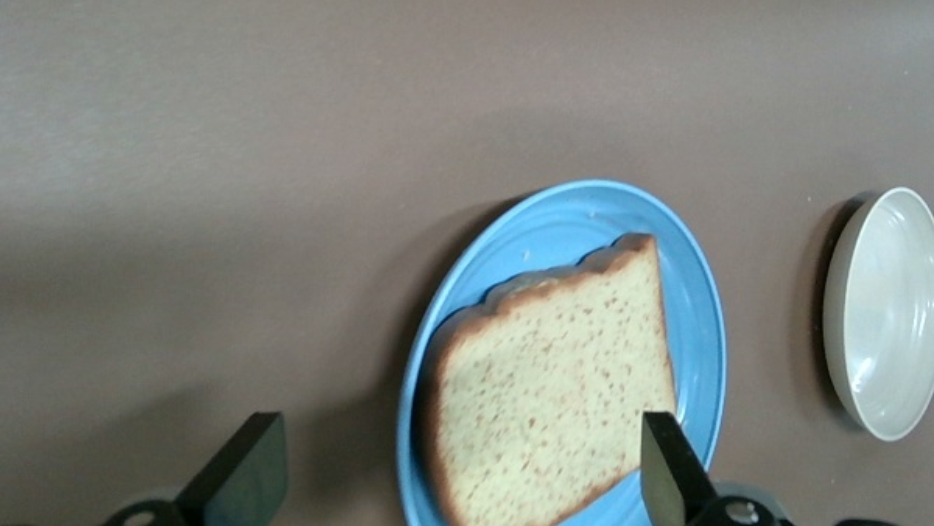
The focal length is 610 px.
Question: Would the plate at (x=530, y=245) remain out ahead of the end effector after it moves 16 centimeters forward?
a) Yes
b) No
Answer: b

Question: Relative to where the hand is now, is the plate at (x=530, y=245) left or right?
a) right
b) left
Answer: a

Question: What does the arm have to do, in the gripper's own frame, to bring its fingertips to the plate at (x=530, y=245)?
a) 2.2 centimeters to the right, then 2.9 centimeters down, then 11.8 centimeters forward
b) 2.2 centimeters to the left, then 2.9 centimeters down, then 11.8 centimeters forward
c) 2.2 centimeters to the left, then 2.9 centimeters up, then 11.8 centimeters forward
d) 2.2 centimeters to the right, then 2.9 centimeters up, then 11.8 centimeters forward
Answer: d

